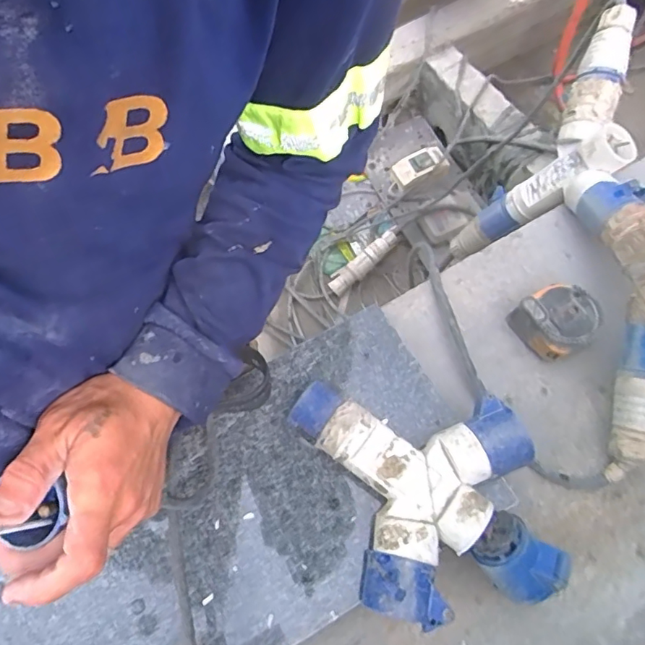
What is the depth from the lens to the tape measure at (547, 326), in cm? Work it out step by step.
Edge pixels: (529, 348), (588, 292)
Actual span parallel to the image plane ≈ 8.1 cm
Span in the image = √((588 − 529)² + (348 − 292)²) = 81 px
Focal length ≈ 520 px
Depth = focal length × actual span ÷ span in the image = 520 × 8.1 ÷ 81 = 52.0 cm
